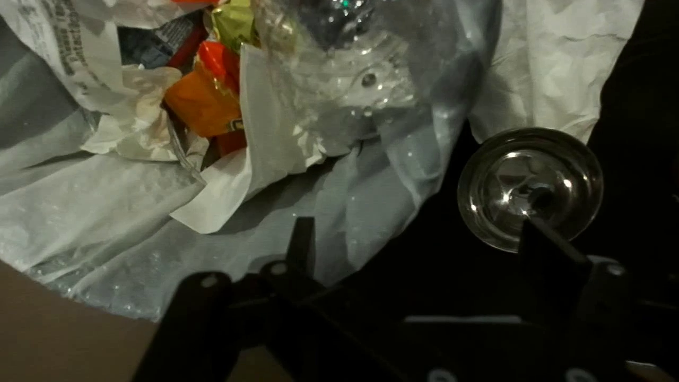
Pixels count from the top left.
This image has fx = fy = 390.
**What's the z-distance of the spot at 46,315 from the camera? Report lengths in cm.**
51.8 cm

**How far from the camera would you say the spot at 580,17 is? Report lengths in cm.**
34.4 cm

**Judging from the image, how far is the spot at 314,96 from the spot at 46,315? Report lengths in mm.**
540 mm

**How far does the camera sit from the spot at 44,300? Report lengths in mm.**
518 mm

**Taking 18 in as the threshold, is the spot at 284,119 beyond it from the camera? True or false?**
false

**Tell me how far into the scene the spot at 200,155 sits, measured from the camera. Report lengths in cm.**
25.9 cm

